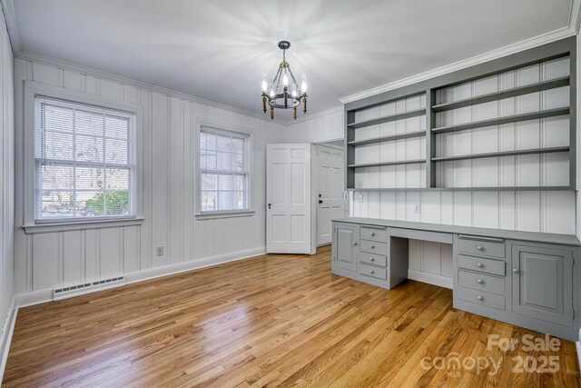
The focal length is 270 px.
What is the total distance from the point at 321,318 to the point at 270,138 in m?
3.61

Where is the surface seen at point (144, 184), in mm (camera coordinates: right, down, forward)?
(-1990, -124, 3666)

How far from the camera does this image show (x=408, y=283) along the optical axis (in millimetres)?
3492

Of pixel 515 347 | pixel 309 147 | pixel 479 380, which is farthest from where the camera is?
pixel 309 147

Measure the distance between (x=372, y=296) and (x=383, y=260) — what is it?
0.48 metres

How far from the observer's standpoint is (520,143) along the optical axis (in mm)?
2771

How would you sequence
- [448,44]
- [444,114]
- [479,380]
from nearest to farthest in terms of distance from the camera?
1. [479,380]
2. [448,44]
3. [444,114]

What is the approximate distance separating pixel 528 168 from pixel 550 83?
81cm

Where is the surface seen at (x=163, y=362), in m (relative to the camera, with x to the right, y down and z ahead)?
(-0.89, 1.18, 1.89)

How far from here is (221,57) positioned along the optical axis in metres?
2.92

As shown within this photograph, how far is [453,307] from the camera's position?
8.96 ft

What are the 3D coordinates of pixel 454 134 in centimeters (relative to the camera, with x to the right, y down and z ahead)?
(198, -72, 324)

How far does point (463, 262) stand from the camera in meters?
2.67

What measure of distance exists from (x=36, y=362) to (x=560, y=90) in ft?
16.2

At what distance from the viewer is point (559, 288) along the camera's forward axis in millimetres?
2160

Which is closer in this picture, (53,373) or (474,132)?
(53,373)

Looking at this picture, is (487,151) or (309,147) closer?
(487,151)

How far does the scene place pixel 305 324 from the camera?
7.85ft

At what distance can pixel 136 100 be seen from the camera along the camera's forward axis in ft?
11.8

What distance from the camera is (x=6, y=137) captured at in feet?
7.29

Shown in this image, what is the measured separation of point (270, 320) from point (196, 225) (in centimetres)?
225

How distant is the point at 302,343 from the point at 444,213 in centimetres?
236

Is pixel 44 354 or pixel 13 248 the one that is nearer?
pixel 44 354
